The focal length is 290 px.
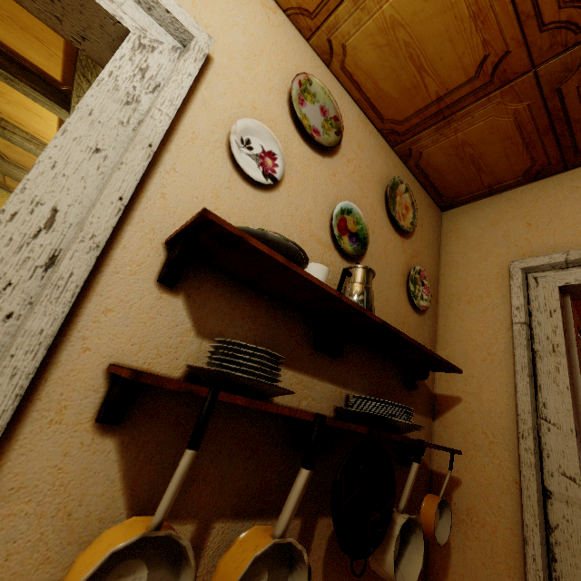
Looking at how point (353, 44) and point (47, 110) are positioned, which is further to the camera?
point (47, 110)

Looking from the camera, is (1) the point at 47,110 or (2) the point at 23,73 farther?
(1) the point at 47,110

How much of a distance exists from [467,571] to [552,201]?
216 cm

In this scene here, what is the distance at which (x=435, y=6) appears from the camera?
1.30m

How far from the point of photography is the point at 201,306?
3.14 feet

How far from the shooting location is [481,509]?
1503 millimetres

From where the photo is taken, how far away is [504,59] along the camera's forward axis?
142 centimetres

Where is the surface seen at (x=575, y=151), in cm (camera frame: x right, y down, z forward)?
(170, -83, 174)

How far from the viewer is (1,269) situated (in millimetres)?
656

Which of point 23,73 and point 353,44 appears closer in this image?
point 353,44

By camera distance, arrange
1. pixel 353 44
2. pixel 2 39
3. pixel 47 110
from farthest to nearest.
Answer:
pixel 47 110 > pixel 2 39 > pixel 353 44

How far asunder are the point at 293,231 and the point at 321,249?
0.18 meters

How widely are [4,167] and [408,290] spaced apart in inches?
173

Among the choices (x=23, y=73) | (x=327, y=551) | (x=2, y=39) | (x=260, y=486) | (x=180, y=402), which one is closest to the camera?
(x=180, y=402)

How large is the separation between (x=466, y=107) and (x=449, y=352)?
1.49 metres

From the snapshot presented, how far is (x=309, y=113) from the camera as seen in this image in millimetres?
1444

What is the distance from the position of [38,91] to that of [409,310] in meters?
3.05

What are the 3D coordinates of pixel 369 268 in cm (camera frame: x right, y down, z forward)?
(34, -10, 127)

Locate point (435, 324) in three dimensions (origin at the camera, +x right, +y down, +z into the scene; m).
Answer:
(1.03, 0.24, 2.06)

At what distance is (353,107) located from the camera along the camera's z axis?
175 centimetres

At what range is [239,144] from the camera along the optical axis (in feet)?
3.73

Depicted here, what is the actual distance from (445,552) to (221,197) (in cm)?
209

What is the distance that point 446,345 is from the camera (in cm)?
197
